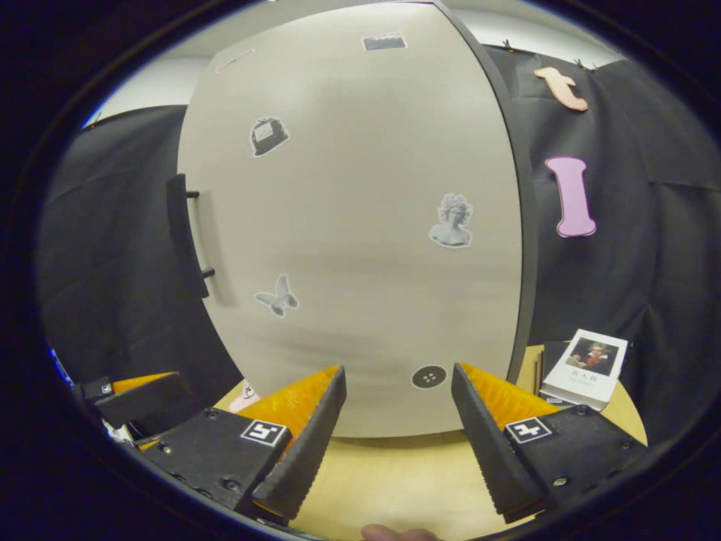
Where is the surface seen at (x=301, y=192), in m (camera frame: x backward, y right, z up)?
(-0.185, -0.049, 0.071)

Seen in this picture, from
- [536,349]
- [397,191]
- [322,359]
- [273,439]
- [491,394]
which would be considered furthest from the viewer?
[536,349]

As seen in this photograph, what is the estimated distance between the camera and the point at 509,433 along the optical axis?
0.181ft

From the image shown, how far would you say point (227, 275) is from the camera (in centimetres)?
22.6

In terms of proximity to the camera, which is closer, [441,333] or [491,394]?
[491,394]

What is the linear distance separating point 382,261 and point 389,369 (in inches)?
4.90

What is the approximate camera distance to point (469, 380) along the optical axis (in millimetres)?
108

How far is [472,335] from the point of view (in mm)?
195

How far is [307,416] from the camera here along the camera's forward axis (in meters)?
0.089

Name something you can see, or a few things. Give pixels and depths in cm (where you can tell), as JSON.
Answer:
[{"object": "handle", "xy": [184, 235]}, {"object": "white book", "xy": [586, 367], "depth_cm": 29.2}, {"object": "door", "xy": [360, 226], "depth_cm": 18.4}]

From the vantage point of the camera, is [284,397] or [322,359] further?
[322,359]

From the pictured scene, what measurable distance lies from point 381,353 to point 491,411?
14.5cm

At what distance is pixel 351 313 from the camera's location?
20.9 cm

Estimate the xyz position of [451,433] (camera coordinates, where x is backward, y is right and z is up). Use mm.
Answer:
(-345, 165, -364)

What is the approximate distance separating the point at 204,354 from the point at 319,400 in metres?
0.929

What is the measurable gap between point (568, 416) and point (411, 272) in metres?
0.157

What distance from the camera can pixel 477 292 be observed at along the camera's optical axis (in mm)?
183

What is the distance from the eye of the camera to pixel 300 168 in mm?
179
